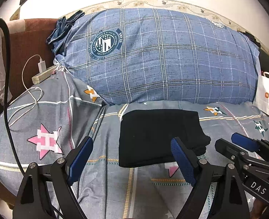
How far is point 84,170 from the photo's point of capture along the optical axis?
21.6 cm

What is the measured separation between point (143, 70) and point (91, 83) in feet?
0.742

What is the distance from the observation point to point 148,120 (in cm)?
27.2

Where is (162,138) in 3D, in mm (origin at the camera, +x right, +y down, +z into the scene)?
(60, 63, 229)

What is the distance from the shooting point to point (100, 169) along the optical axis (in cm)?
21.7

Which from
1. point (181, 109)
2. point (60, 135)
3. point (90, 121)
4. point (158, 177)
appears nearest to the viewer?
point (158, 177)

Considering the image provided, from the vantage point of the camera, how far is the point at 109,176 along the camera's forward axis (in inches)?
8.20

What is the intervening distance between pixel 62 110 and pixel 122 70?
273mm

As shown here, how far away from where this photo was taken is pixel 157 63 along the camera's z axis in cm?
41.9

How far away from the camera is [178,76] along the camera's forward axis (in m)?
0.427

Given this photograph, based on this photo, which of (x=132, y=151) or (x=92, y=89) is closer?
(x=132, y=151)

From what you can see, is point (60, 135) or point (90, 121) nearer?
point (60, 135)

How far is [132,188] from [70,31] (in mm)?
640

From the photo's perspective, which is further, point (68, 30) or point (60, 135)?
point (68, 30)

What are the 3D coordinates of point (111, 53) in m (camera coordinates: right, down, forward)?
(-0.097, -0.233, 0.415)

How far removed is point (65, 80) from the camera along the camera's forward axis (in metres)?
0.361

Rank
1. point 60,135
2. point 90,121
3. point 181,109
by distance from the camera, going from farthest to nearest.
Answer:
point 181,109 > point 90,121 > point 60,135

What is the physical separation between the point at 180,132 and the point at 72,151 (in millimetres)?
226

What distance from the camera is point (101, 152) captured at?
0.261 metres

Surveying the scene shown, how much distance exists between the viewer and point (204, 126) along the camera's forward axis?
30.6 cm

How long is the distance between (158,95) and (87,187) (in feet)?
1.364

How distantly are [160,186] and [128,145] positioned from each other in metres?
0.111

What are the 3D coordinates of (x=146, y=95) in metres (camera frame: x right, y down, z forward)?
(0.052, -0.057, 0.469)
